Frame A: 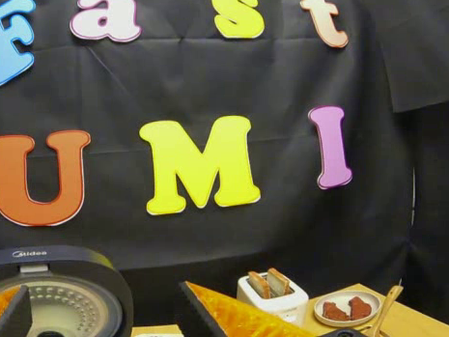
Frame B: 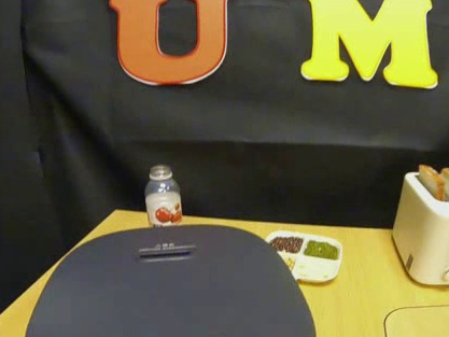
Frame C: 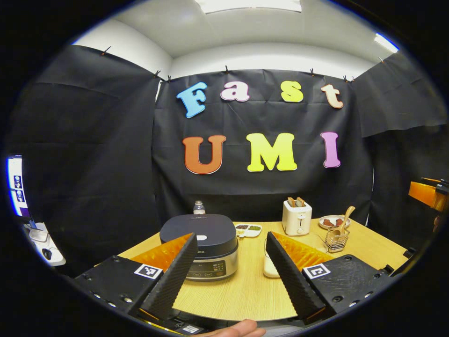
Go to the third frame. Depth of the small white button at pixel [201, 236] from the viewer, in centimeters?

32.8 cm

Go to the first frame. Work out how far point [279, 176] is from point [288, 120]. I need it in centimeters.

19.3 cm

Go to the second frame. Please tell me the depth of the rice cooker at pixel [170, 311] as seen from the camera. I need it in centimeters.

18.8 cm

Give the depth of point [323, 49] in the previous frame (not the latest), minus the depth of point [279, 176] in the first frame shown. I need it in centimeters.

-19.1 cm

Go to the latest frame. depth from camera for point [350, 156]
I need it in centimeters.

73.8 cm

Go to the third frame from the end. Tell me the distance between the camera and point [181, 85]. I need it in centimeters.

84.9 cm

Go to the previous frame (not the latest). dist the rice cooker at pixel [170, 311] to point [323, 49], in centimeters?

70.2 cm

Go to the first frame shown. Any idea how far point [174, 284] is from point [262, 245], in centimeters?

27.6 cm

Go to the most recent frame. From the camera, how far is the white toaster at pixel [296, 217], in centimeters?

55.7 cm

